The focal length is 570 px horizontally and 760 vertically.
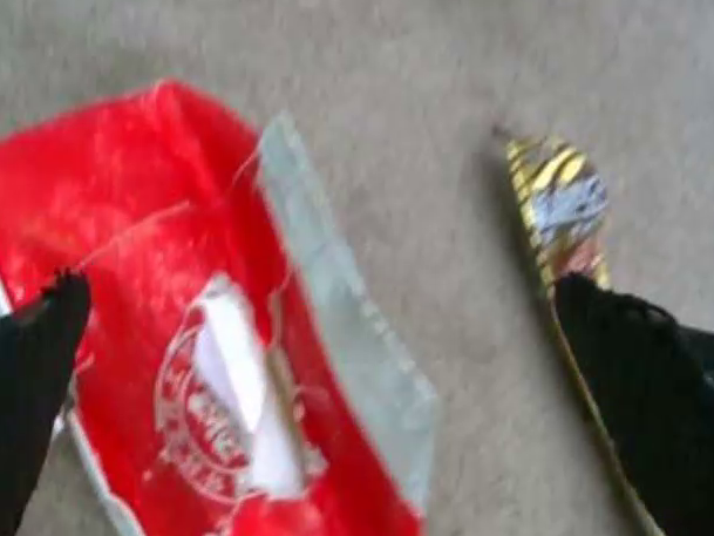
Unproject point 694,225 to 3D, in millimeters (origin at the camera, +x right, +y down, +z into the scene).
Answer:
(214, -20, 397)

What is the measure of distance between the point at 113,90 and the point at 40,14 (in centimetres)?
3.1

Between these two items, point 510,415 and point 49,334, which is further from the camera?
point 510,415

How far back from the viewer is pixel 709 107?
44.4cm

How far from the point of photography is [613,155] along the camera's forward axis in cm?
36.5

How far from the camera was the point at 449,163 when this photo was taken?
0.29 meters

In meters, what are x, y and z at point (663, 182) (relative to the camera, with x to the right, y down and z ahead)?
(0.190, -0.040, 0.389)

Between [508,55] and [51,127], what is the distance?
0.25 m

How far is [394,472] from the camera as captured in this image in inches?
6.34

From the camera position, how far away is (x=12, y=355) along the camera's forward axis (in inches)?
3.29

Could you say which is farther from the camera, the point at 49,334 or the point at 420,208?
the point at 420,208

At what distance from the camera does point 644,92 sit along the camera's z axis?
1.307ft

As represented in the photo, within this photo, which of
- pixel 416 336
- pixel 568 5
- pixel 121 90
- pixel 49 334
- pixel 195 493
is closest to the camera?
pixel 49 334

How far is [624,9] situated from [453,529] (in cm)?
29.9

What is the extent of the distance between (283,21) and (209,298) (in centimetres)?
12.0

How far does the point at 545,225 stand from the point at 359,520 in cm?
17.2

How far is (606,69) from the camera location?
0.38m

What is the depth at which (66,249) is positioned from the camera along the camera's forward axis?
0.16 meters

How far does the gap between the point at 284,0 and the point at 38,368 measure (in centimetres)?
18.9

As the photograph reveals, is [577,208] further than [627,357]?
Yes

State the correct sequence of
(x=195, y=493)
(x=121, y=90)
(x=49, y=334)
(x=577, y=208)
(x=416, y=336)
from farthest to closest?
1. (x=577, y=208)
2. (x=416, y=336)
3. (x=121, y=90)
4. (x=195, y=493)
5. (x=49, y=334)

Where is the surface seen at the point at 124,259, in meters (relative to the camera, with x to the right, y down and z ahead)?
(-0.068, -0.002, 0.159)

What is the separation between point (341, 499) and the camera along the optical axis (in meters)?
0.17
